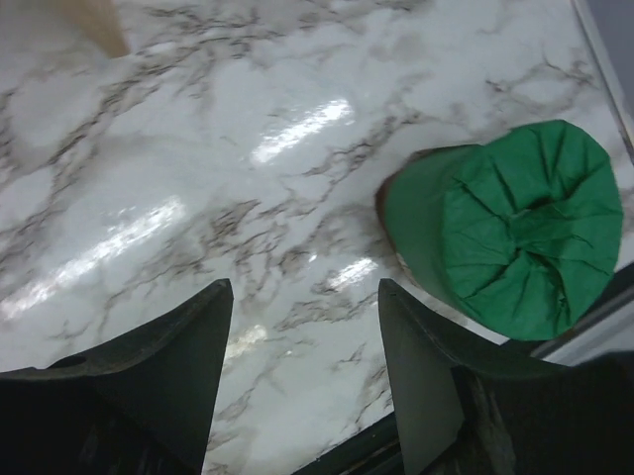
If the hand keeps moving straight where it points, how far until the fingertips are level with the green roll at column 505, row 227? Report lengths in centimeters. approximately 5.4 centimeters
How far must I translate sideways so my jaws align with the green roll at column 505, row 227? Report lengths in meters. right 0.104 meters
